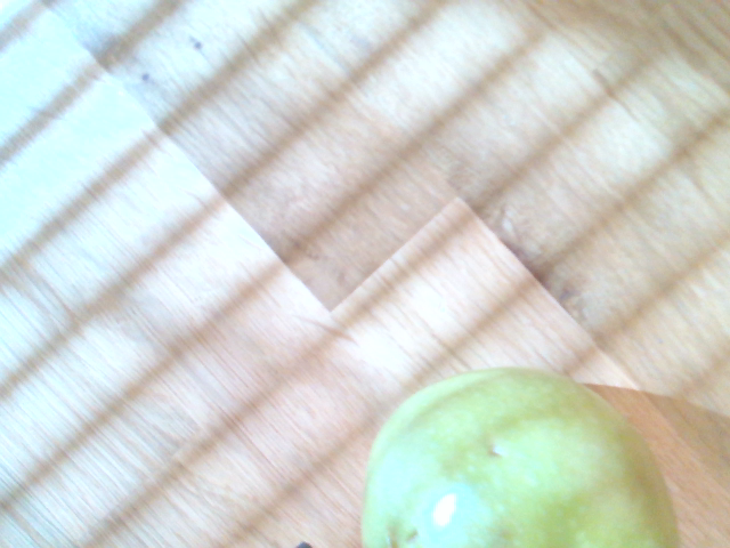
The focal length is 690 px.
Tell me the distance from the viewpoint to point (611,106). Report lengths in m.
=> About 0.192 m from the camera.
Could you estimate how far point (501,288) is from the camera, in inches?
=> It's 7.7 in away.
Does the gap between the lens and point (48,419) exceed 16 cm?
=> Yes.
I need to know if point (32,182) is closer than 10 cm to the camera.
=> No.
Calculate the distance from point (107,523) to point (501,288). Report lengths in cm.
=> That's roughly 13.3 cm.
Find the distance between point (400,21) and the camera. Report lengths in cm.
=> About 19.3 cm from the camera.
